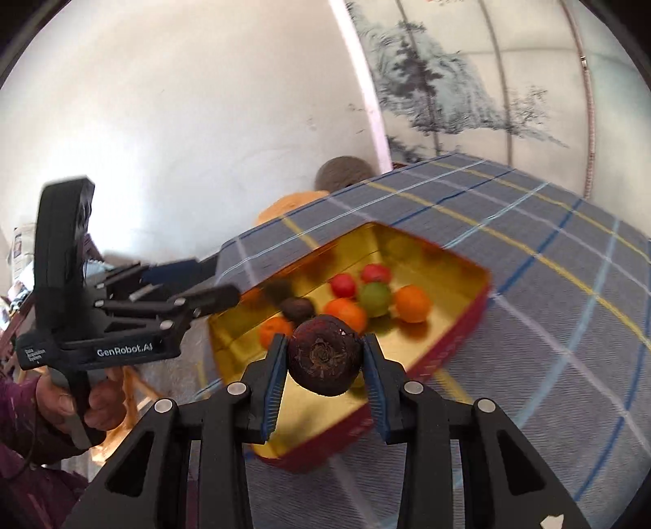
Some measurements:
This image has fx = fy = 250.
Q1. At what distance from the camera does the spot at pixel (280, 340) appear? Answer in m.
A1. 0.107 m.

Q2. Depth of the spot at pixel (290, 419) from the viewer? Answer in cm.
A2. 18.7 cm.

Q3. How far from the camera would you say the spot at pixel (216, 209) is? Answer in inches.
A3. 60.1 in.

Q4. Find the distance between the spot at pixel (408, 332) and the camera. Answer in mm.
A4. 226 mm.

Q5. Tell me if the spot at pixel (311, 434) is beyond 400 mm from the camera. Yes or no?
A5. No.

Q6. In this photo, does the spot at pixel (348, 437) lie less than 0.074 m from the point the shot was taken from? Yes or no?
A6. No.

